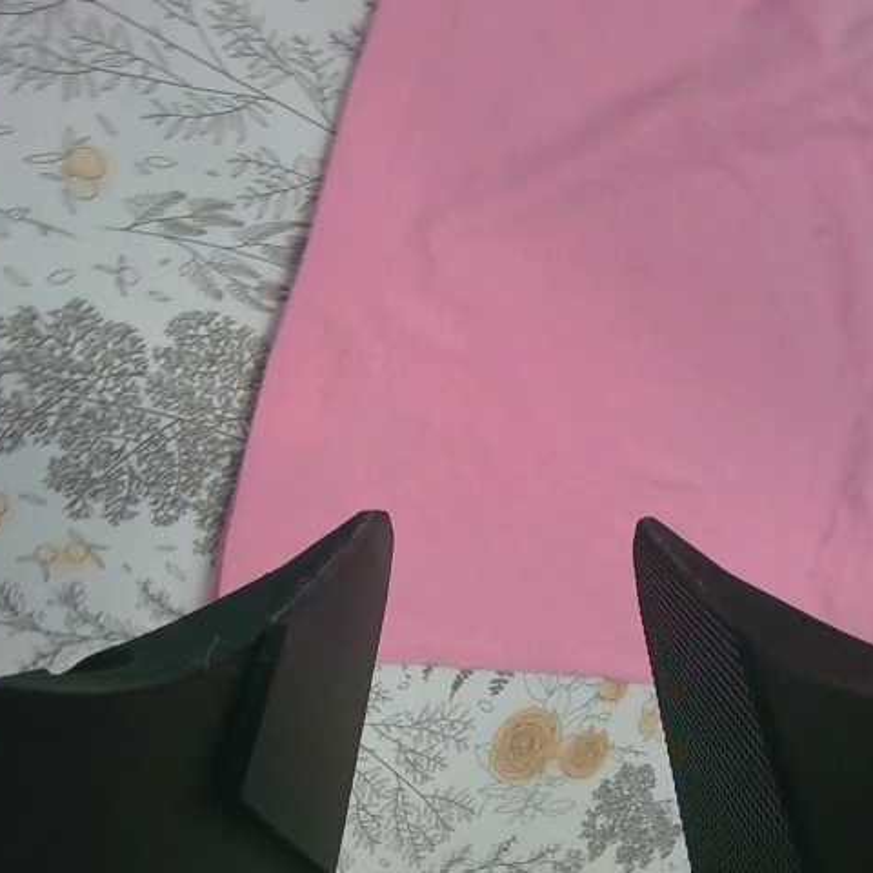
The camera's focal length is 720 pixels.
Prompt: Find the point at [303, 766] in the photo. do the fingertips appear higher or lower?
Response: higher

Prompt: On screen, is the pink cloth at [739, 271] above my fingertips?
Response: yes

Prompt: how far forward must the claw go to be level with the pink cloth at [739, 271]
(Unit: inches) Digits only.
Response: 9

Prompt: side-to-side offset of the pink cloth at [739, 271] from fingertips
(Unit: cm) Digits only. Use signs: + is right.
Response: +12

